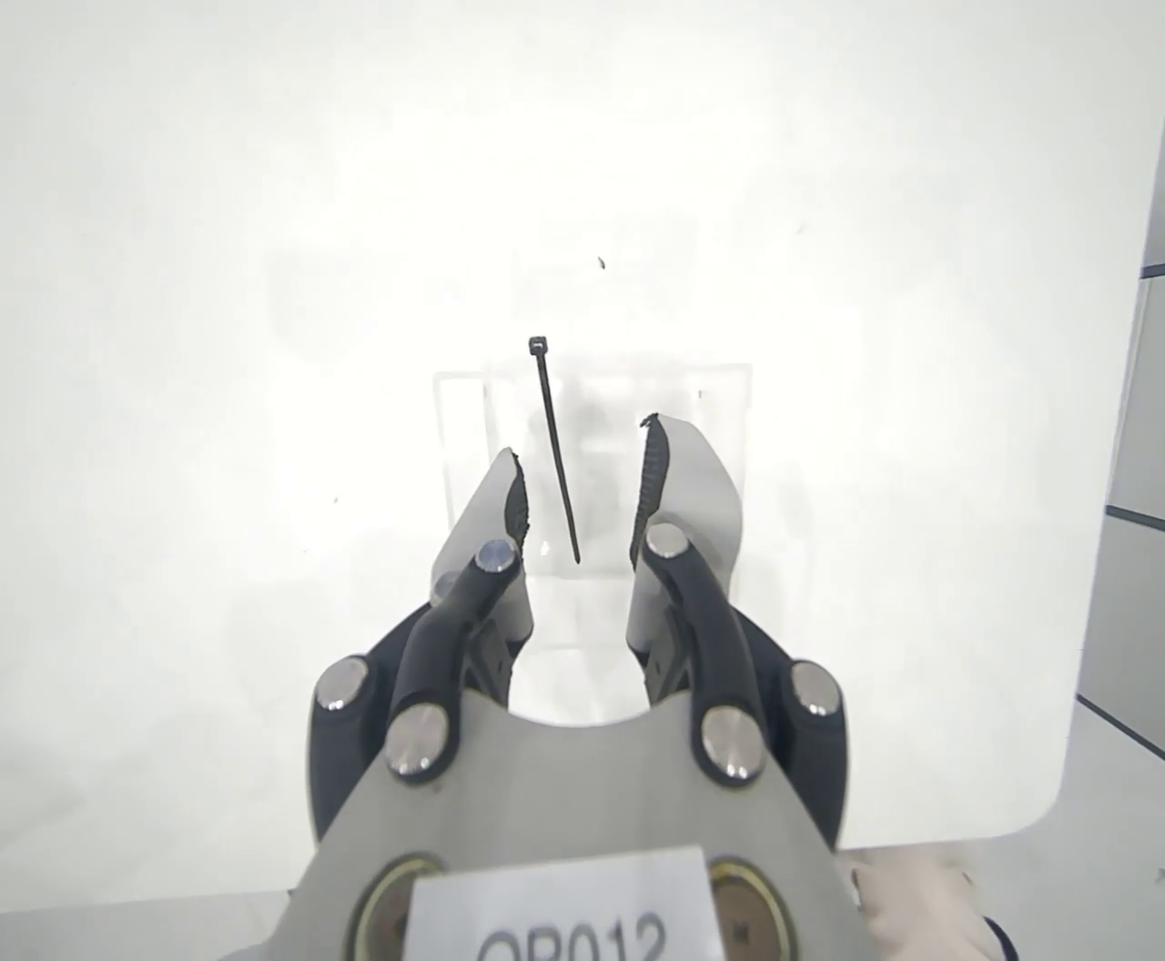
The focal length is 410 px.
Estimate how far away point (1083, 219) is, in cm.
14.5
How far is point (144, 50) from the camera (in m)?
0.134
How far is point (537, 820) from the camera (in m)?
0.051
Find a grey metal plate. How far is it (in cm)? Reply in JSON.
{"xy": [582, 818], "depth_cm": 5.1}
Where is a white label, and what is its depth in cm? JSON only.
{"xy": [555, 902], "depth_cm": 4.4}
